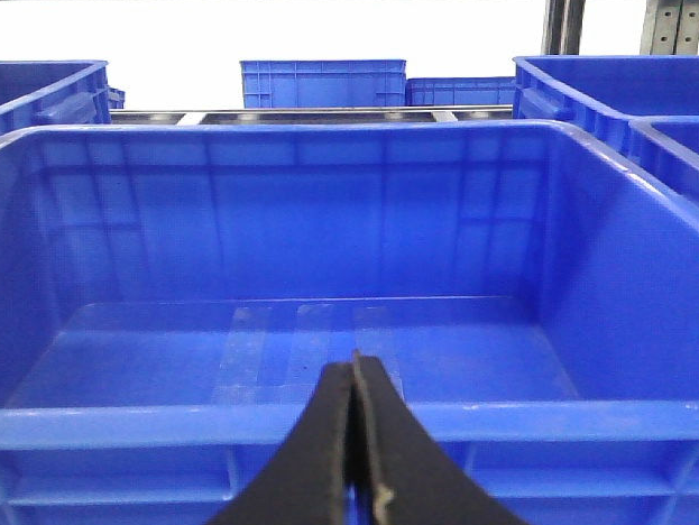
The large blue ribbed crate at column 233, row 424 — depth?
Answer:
0.175 m
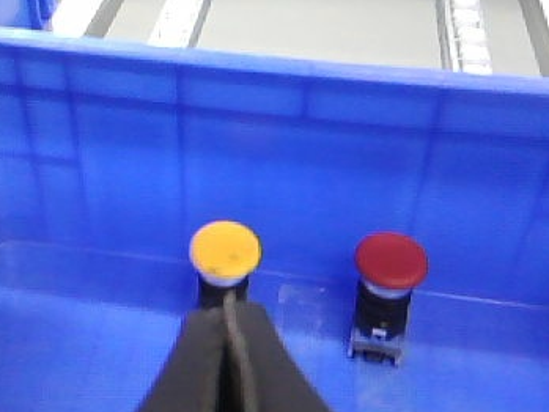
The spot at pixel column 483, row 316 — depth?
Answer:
0.478 m
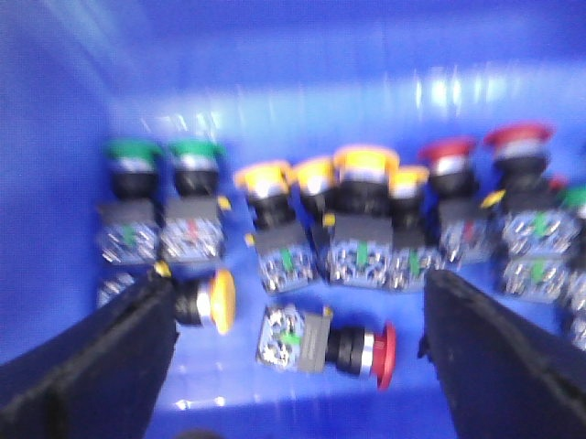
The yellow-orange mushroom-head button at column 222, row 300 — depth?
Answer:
0.262 m
